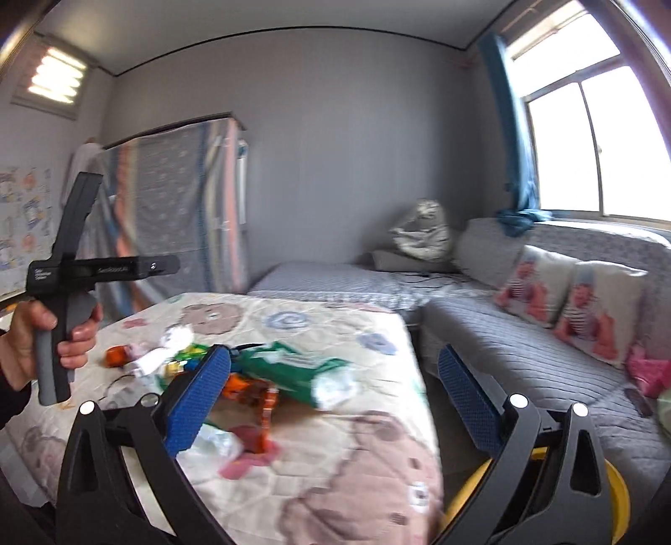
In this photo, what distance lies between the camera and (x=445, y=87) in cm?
196.8

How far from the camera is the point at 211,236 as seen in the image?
164.7cm

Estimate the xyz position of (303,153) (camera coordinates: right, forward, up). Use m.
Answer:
(-0.277, 2.072, 1.040)

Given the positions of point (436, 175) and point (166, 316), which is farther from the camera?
point (436, 175)

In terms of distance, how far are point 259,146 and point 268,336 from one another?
203.1cm

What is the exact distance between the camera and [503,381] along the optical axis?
0.577 m

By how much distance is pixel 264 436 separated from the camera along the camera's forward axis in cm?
23.1

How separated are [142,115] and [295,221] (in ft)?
7.384

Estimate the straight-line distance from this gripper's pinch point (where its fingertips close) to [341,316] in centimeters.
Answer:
50.4

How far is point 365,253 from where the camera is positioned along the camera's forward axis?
88.96 inches

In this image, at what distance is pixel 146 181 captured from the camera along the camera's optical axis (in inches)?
60.27

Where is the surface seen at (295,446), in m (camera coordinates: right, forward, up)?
(-0.044, 0.232, -0.189)

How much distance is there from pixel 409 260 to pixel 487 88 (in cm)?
200.9

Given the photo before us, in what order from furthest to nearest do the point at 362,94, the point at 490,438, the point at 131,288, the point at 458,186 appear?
the point at 458,186, the point at 362,94, the point at 131,288, the point at 490,438

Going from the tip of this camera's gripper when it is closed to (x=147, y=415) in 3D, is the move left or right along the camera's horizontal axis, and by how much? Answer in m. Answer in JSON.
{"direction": "left", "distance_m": 0.060}

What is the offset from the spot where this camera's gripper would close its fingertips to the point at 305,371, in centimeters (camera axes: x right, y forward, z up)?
(-3.6, 15.3, -7.9)

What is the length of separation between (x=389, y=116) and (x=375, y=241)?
1195 mm

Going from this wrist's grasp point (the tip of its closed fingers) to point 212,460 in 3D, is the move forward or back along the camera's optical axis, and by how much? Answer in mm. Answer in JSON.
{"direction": "forward", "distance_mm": 42}

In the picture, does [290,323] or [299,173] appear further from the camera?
[299,173]

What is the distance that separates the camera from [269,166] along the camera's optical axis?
2.077m

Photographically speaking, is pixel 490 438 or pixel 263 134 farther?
pixel 263 134

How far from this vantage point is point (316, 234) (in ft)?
7.260

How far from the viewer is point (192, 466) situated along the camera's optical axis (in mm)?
158

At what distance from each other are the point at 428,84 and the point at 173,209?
2.595 meters

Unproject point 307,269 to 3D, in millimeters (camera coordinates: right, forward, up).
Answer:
(-208, 1914, 22)

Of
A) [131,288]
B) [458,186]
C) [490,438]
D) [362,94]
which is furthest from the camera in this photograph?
[458,186]

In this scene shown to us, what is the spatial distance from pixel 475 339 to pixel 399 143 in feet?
6.285
